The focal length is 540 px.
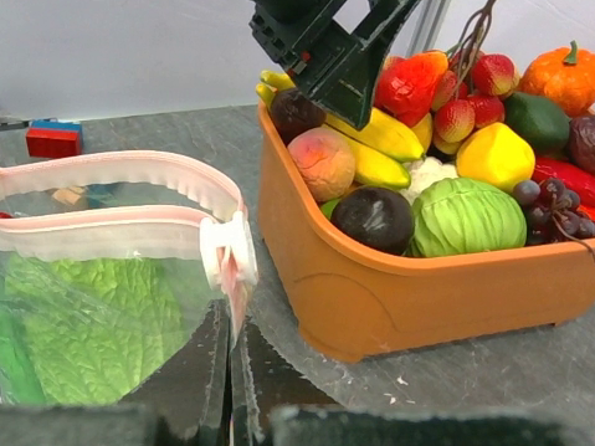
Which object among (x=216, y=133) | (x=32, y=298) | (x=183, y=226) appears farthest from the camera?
(x=216, y=133)

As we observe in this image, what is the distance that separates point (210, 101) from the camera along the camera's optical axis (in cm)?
90.6

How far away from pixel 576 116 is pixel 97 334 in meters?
0.582

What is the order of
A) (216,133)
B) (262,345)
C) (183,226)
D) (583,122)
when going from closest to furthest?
(262,345), (183,226), (583,122), (216,133)

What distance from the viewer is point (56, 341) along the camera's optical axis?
19.3 centimetres

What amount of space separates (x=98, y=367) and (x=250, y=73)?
76.9 cm

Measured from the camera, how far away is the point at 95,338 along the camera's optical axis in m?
0.189

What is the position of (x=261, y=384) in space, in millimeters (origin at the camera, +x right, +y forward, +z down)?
(-6, 86, 26)

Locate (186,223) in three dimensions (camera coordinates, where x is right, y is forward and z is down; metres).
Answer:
(-0.033, 0.158, 0.000)

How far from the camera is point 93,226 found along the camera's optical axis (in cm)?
16.5

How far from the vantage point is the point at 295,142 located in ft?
1.567

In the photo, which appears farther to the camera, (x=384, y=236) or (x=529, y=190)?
(x=529, y=190)

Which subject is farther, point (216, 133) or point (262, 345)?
point (216, 133)

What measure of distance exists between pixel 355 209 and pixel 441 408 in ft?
0.738

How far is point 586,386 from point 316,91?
0.418 metres

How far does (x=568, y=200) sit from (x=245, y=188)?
367mm

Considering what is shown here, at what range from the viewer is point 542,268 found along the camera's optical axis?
46.4 centimetres

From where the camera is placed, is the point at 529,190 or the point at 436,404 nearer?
the point at 529,190

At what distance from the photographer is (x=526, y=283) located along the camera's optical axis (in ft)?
1.572

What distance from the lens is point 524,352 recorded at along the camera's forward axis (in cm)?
58.3

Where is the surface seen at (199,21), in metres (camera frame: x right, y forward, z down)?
(-0.149, 0.807, -0.301)

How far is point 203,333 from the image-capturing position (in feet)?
0.368

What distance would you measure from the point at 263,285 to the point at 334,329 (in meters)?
0.120
